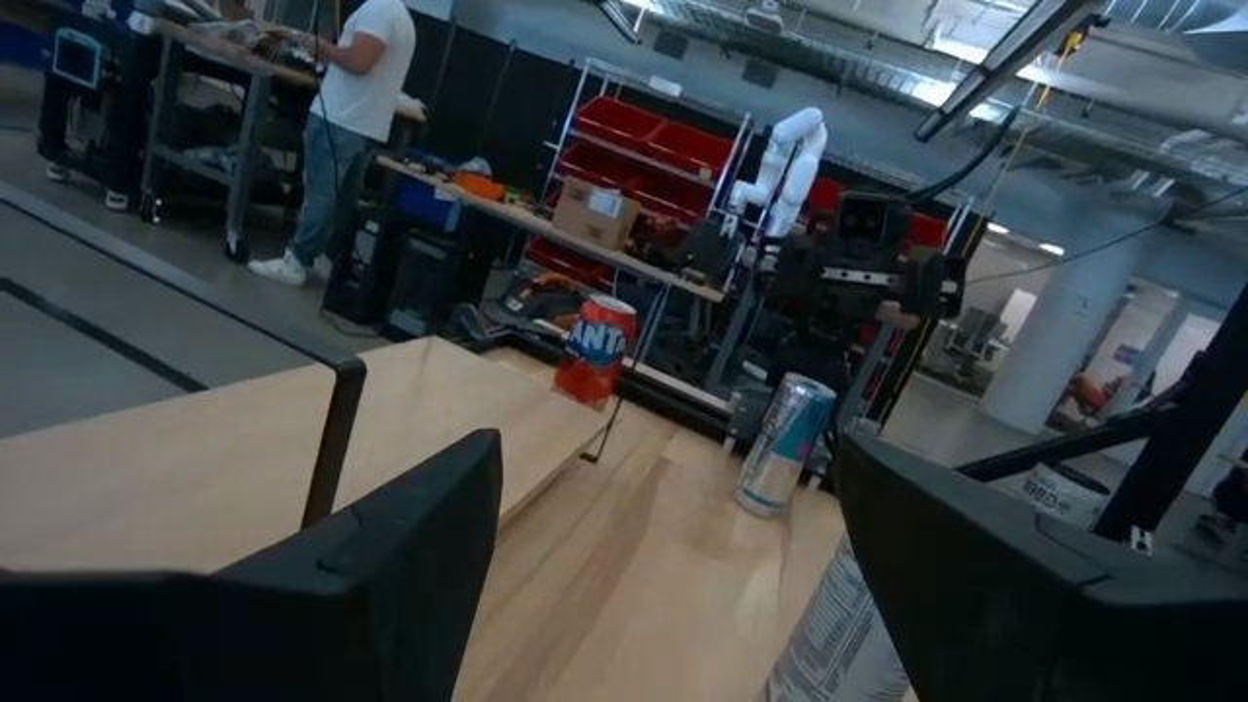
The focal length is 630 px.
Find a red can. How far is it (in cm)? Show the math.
Location: (605, 330)
Edge pixels: (567, 338), (623, 361)
Apparent span = √((623 − 567)² + (361 − 338)²) = 61 px
True span ≈ 6.5 cm
Depth = focal length × true span ÷ apparent span = 630 × 6.5 ÷ 61 = 67.1 cm
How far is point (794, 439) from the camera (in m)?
0.59
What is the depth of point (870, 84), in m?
4.48
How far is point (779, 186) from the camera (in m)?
2.62
